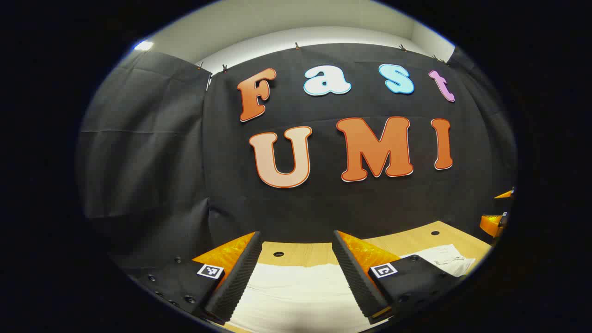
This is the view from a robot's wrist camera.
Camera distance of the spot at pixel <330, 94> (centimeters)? Approximately 59.9 centimeters.
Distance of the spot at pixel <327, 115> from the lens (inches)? 24.5 inches.
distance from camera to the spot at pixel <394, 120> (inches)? Around 20.4 inches.
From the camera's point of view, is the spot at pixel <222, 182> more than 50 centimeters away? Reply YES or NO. YES.
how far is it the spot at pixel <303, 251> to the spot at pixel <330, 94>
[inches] Approximately 34.8 inches.
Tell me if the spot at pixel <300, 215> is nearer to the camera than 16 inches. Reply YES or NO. NO.
